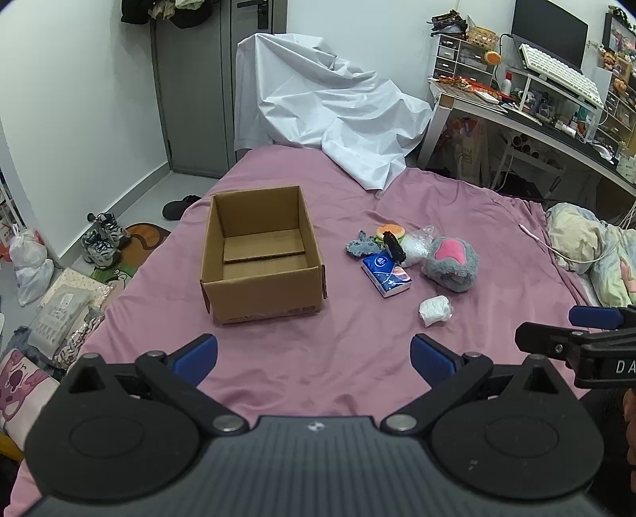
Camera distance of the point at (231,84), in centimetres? 114.7 cm
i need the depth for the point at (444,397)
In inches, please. 2.7 in
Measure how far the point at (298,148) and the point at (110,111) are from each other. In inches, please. 40.6 in
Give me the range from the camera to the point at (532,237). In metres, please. 0.563 m
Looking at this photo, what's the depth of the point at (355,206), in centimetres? 59.5 cm
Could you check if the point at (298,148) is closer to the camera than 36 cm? nope
